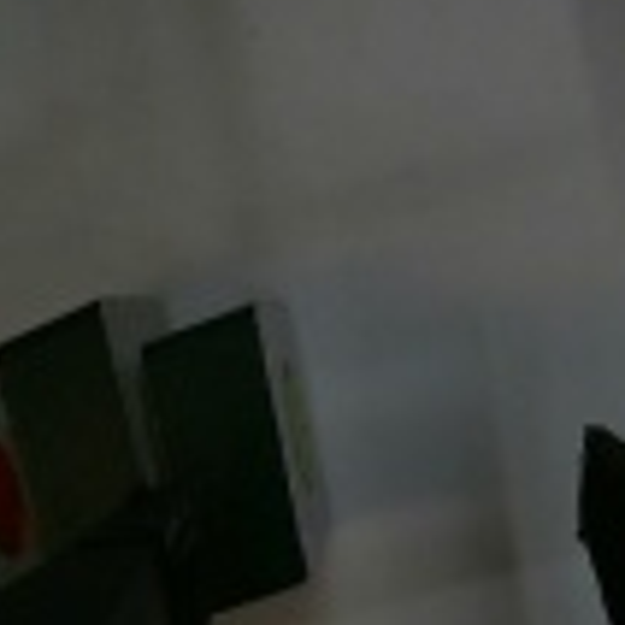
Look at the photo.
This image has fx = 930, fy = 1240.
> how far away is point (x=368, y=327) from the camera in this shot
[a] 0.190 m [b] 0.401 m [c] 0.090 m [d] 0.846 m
a
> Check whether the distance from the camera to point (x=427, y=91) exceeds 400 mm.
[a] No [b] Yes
a
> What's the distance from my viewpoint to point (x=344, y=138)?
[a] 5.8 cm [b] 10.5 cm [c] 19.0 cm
c
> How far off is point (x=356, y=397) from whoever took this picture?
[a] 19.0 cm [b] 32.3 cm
a
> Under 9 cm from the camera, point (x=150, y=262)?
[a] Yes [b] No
b
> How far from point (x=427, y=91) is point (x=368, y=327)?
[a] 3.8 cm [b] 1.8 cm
a
